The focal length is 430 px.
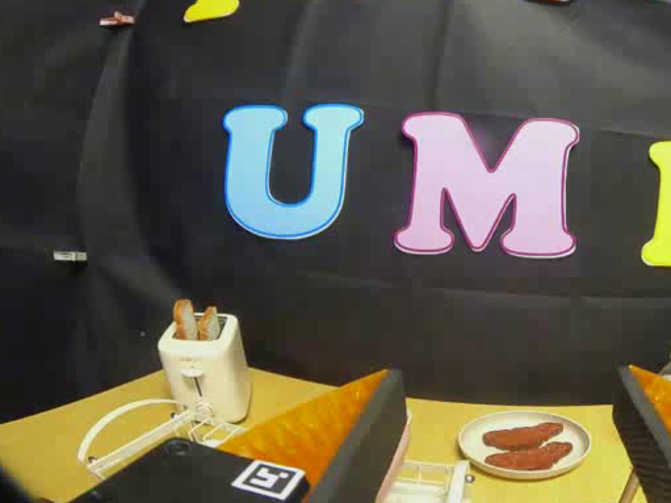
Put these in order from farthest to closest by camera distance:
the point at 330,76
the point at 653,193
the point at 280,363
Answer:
the point at 280,363
the point at 330,76
the point at 653,193

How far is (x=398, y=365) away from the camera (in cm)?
82.9

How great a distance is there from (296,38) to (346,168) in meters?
0.36

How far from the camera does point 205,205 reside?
0.93 m

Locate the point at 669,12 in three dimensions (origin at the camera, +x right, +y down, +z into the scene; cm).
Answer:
(66.3, -60.1, 57.4)

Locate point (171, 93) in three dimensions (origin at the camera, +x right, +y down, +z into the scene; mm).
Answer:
(-445, -401, 951)

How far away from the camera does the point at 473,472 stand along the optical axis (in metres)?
0.51

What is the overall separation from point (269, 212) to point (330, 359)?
1.168ft

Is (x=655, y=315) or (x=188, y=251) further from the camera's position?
(x=188, y=251)

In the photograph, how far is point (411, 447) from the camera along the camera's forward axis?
1.954 feet

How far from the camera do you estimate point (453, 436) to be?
0.61 metres

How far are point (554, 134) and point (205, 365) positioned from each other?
0.76 metres

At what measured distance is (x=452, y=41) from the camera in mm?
733

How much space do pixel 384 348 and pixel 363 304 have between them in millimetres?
109

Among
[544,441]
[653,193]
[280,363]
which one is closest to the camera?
[544,441]

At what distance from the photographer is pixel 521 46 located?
69.2cm

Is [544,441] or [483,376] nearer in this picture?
[544,441]

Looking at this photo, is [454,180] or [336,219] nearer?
[454,180]

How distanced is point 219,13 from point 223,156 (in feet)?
1.38

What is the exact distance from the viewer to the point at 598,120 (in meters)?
0.67

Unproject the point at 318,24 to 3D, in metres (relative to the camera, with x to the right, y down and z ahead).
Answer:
(-0.082, -0.540, 0.816)

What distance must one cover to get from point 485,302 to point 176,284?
0.71 m

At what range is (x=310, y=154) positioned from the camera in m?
0.84
